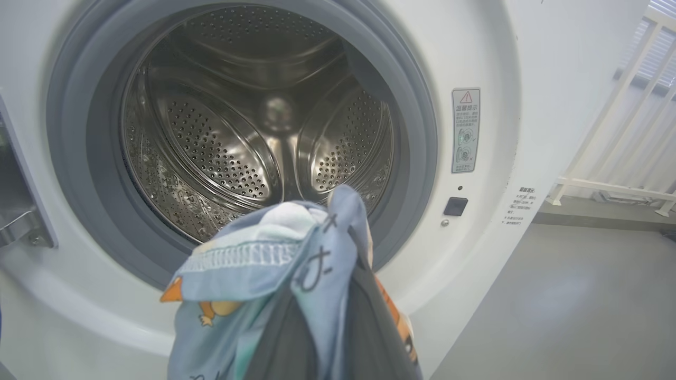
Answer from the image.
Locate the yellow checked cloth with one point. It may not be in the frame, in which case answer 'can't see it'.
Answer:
can't see it
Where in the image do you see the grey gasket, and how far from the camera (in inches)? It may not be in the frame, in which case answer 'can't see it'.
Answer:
(416, 132), 8.9 inches
